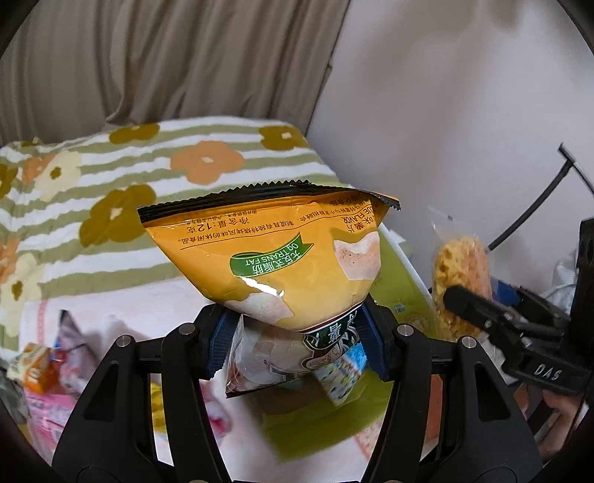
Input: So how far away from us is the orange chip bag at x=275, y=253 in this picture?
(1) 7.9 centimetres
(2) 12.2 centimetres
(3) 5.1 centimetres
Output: (1) 7.9 centimetres
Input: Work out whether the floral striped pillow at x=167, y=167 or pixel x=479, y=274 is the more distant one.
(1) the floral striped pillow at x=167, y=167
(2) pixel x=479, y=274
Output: (1) the floral striped pillow at x=167, y=167
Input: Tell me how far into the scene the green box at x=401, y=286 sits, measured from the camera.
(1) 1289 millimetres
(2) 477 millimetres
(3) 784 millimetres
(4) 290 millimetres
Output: (4) 290 millimetres
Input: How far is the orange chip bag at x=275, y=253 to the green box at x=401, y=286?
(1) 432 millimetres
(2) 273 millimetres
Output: (2) 273 millimetres
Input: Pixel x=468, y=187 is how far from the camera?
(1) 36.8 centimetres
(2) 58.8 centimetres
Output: (2) 58.8 centimetres
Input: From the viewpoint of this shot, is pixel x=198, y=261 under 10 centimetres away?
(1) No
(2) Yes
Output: (2) Yes
